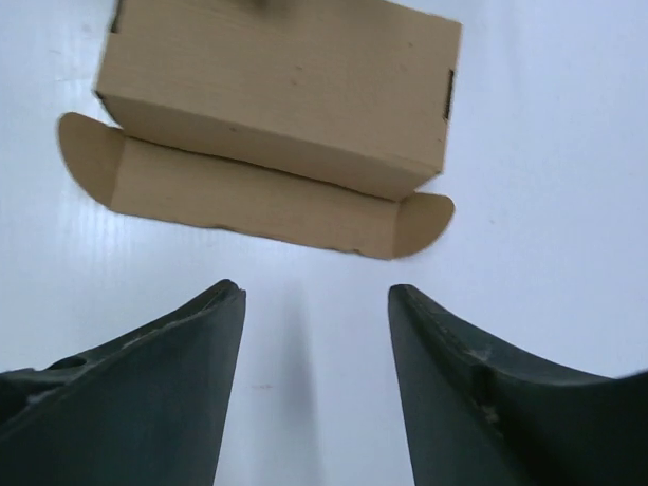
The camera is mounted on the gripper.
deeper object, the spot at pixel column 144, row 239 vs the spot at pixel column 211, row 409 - the spot at pixel column 144, row 239
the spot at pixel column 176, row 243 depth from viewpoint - 25 centimeters
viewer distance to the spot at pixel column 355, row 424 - 28 centimeters
